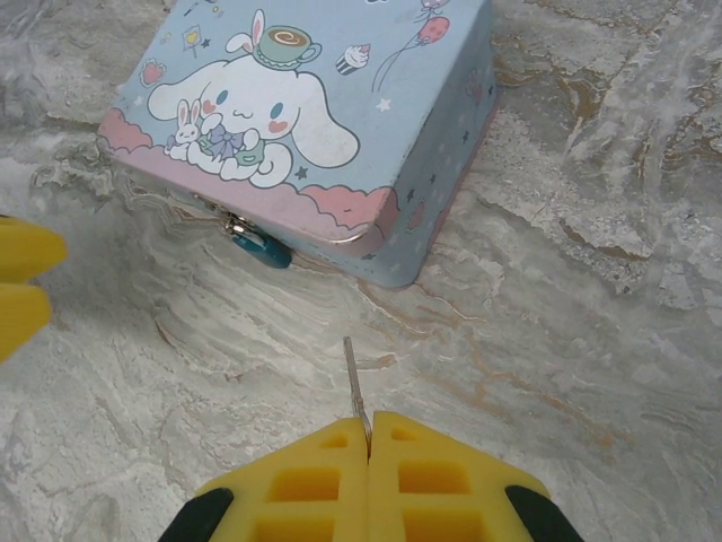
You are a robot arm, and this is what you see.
**I need to know which of the padlock seen at (266, 248) and the spot at pixel (172, 333) is farther from the camera.
1. the padlock seen at (266, 248)
2. the spot at pixel (172, 333)**
2. the spot at pixel (172, 333)

**The spot at pixel (85, 84) vs the spot at pixel (695, 426): is the first one nearer the camera?
1. Yes
2. No**
2. No

**So how far is the spot at pixel (85, 84) from the key seen at (357, 390)?
1. 37.1 cm
2. 21.2 cm
3. 64.8 cm**
1. 37.1 cm

**Compute the depth of the spot at pixel (437, 209) in camera coordinates.
1. 21.1 cm
2. 12.1 cm**
1. 21.1 cm

**How far away does the key seen at (357, 390) sit from the point where this was shot?
1. 21.1 cm
2. 37.7 cm**
1. 21.1 cm

